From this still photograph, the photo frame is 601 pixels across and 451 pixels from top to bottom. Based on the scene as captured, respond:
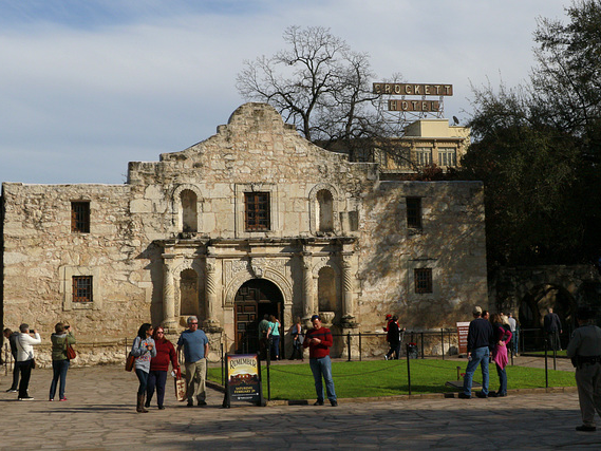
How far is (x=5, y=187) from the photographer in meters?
25.6

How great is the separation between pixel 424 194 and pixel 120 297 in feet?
34.5

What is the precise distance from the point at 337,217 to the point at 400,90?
39079 mm

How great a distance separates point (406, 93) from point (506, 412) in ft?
168

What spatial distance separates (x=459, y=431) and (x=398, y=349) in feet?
44.8

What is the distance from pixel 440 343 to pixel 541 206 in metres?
5.72

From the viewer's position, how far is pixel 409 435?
10961 millimetres

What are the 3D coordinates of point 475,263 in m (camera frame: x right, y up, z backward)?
(6.00, -1.30, -28.29)

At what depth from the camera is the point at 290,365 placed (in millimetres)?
22758

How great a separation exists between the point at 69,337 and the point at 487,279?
17.9 metres

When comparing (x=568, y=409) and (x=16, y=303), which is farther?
(x=16, y=303)

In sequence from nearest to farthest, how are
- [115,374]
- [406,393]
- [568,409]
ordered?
[568,409] < [406,393] < [115,374]

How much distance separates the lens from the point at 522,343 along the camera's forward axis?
1106 inches

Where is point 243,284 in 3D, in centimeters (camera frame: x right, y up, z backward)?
(-185, -192, -2704)

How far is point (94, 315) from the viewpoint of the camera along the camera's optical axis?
25911 mm

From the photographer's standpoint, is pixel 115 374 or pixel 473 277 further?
pixel 473 277

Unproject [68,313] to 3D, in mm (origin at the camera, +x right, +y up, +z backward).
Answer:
(-7173, -2707, -25752)

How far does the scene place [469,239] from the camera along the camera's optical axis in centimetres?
2831

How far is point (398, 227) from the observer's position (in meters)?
27.7

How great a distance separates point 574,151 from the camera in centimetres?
2825

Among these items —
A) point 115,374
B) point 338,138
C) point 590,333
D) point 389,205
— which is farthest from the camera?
point 338,138

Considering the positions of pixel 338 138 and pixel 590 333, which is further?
pixel 338 138

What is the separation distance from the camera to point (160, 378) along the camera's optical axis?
14874 millimetres
